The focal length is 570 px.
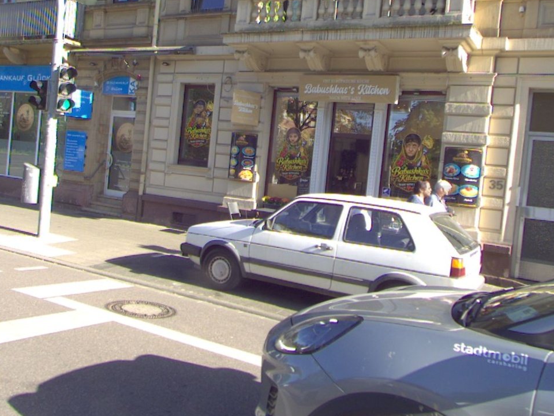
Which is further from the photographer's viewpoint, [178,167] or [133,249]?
[178,167]

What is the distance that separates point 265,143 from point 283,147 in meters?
0.39

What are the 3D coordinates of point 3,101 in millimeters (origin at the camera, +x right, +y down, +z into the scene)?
(-9046, -3365, 18223)

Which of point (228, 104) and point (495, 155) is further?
point (228, 104)

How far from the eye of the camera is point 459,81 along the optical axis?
10206 mm

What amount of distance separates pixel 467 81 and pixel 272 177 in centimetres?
448

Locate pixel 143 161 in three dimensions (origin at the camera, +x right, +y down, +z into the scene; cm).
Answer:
(-325, -109, 1368)

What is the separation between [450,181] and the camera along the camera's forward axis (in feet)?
33.5

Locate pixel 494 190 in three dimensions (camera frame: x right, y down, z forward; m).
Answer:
(3.79, -0.29, 10.16)

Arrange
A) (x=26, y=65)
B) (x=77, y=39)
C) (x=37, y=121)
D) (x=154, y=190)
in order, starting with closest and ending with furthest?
1. (x=154, y=190)
2. (x=77, y=39)
3. (x=26, y=65)
4. (x=37, y=121)

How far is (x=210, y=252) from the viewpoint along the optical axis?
799 centimetres

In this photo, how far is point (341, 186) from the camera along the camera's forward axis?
642 inches

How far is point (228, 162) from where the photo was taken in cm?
1264

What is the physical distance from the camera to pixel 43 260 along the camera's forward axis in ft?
28.4

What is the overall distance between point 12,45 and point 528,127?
12850 millimetres

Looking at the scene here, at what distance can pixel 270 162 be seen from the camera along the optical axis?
12.4 meters

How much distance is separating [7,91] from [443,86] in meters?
12.2

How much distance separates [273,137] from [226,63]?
77.2 inches

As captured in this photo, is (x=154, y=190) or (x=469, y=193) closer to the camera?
(x=469, y=193)

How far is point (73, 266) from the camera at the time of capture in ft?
27.4

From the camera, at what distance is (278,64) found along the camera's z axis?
39.1 feet

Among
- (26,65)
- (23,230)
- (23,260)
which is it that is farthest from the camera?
(26,65)

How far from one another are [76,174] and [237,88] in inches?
209
